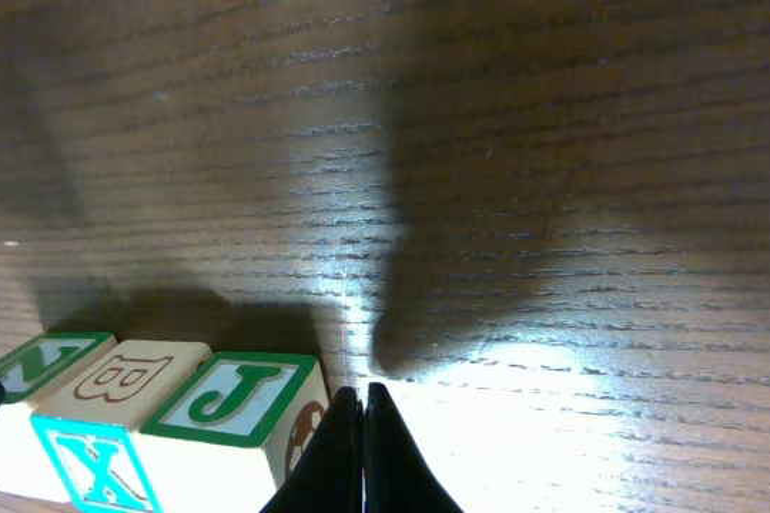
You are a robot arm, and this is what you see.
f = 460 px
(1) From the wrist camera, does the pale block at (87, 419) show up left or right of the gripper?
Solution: left
